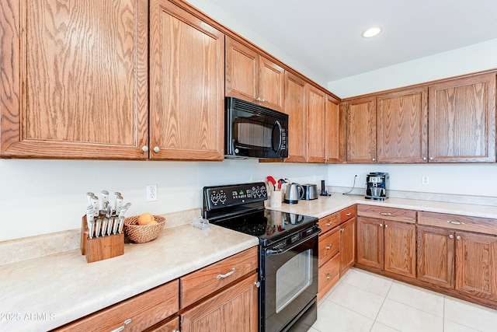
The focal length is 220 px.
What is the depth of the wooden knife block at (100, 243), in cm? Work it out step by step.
Opposite edges: (85, 216), (85, 258)
Real size ≈ 19.2 cm
Size in the image = 258 - 216 = 42 px
Depth = focal length * real size / size in the image = 220 * 19.2 / 42 = 100.6 cm
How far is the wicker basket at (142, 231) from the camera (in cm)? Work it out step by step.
Opposite edges: (124, 227), (164, 227)
Real size ≈ 21.8 cm
Size in the image = 164 - 124 = 40 px
Depth = focal length * real size / size in the image = 220 * 21.8 / 40 = 119.9 cm
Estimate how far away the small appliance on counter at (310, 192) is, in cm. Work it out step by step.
Opposite edges: (310, 183), (310, 200)
Real size ≈ 20.1 cm
Size in the image = 200 - 183 = 17 px
Depth = focal length * real size / size in the image = 220 * 20.1 / 17 = 260.1 cm
